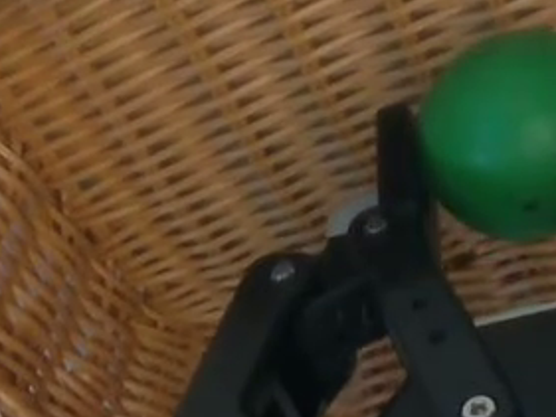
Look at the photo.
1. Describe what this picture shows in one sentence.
A black robotic gripper reaches into a brown woven basket, with one of its fingers next to a green ball.
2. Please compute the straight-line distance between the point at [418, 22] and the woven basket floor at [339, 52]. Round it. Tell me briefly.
1 inch or so.
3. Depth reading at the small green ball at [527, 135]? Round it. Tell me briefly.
8 inches from the camera.
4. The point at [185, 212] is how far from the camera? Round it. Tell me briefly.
Roughly 14 inches.
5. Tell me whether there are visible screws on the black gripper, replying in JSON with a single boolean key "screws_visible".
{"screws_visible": true}
